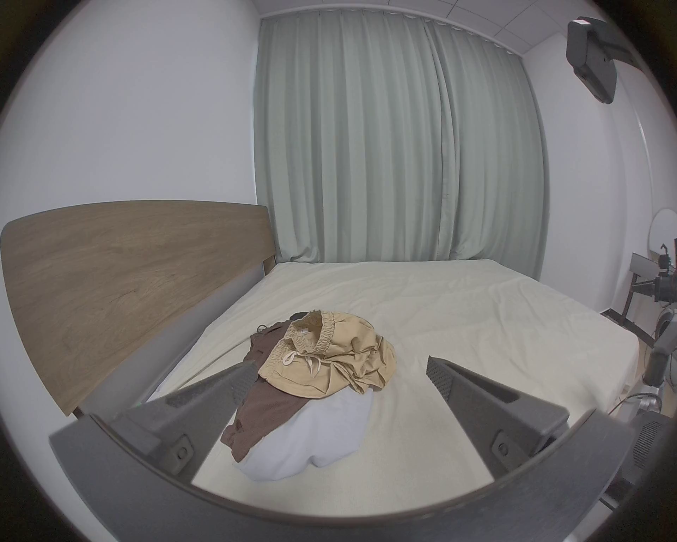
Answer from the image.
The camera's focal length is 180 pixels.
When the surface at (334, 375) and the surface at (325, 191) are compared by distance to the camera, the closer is the surface at (334, 375).
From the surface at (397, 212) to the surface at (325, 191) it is 59 centimetres.
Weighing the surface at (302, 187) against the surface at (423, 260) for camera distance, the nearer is the surface at (302, 187).
